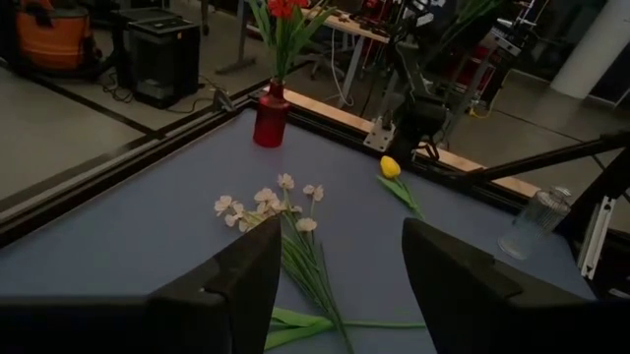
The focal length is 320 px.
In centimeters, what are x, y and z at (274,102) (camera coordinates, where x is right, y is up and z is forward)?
(-7.9, 14.3, 58.8)

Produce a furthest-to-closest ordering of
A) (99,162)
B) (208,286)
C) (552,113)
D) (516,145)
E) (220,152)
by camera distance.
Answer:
(552,113) → (516,145) → (99,162) → (220,152) → (208,286)

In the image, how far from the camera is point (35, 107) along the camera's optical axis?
6.393 feet

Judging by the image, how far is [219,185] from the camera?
0.508m

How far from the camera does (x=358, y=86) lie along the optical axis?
3.591 metres

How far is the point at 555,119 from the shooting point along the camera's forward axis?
14.972 ft

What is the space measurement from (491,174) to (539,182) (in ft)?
8.650

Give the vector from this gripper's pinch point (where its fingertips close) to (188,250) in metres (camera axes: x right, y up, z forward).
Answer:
(-0.170, -0.069, 0.287)

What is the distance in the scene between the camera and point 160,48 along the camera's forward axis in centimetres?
210.6

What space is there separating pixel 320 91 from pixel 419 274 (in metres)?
3.311

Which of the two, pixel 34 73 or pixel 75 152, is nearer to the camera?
pixel 75 152

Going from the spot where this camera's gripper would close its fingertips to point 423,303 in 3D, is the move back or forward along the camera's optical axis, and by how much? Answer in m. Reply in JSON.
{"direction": "back", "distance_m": 0.018}

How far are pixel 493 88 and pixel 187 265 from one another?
4289mm

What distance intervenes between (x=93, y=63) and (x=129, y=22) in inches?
24.00

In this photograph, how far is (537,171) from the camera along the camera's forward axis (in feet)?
9.613

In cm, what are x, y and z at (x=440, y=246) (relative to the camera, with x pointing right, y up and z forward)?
(3.2, -1.7, 8.3)

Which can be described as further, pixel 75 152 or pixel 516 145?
pixel 516 145

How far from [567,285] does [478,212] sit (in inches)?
7.05

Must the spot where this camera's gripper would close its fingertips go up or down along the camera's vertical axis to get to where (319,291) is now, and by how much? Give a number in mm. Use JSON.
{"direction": "down", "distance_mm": 114}

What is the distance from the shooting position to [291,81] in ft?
10.907

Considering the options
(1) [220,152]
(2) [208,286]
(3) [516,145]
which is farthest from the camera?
(3) [516,145]

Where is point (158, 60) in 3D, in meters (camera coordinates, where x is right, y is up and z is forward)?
(-1.078, 0.817, 2.160)

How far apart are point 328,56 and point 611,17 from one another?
445.3 cm

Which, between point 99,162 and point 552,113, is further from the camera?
point 552,113

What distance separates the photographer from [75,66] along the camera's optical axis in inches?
90.04

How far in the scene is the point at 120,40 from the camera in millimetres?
2196

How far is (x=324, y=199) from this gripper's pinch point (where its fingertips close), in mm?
434
